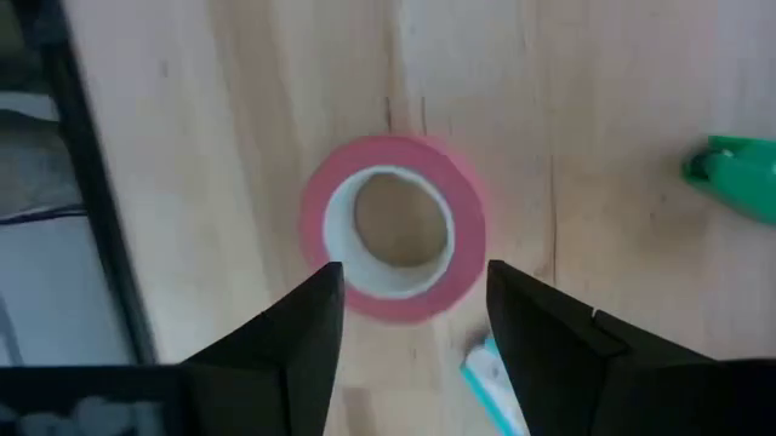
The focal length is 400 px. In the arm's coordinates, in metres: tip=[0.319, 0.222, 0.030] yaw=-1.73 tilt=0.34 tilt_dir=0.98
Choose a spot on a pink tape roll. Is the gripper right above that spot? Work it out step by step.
Pink tape roll: at (394, 294)
Going straight down, the gripper lands at: (430, 275)
Error right in the picture ≈ -0.011 m
Error up in the picture ≈ -0.008 m
Picture right, in the arm's axes = (cos(yaw), sin(yaw)) = (cos(-1.73), sin(-1.73)) = (-0.159, -0.987)
Picture up, in the arm's axes = (-sin(yaw), cos(yaw)) = (0.987, -0.159)
Move = error right × picture right + error up × picture up = -0.011 × (-0.159, -0.987) + (-0.008) × (0.987, -0.159) = (-0.006, 0.012) m
Target = tip + move = (0.319, 0.222) + (-0.006, 0.012) = (0.313, 0.234) m
Distance to move = √((-0.006)² + 0.012²) = 0.013 m
Lined up (within 0.02 m)? 0.013 < 0.02, so yes
